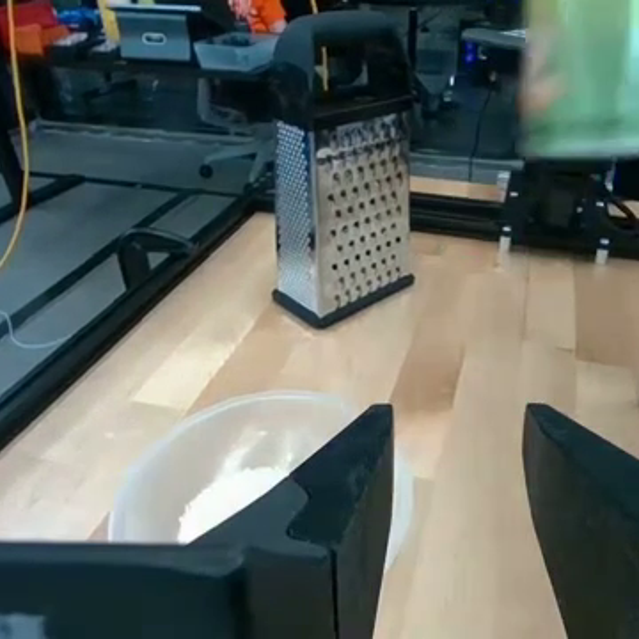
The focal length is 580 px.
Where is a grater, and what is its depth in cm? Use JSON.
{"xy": [339, 123], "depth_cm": 44.2}
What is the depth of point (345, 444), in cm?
8.6
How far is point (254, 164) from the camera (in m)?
3.218
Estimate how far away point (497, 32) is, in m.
1.036
